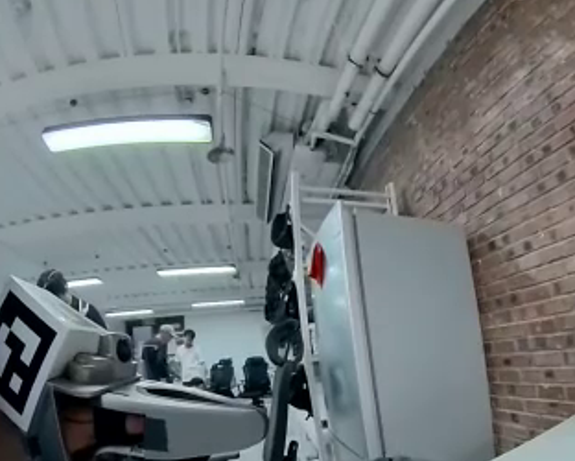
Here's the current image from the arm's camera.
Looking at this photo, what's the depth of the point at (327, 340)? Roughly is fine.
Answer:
1.05 m
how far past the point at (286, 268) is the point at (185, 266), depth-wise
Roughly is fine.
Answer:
2.92 m
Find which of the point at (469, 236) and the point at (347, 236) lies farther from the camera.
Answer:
the point at (469, 236)
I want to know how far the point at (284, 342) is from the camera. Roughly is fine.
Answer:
0.94 m
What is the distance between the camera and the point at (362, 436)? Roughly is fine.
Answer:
0.68 m
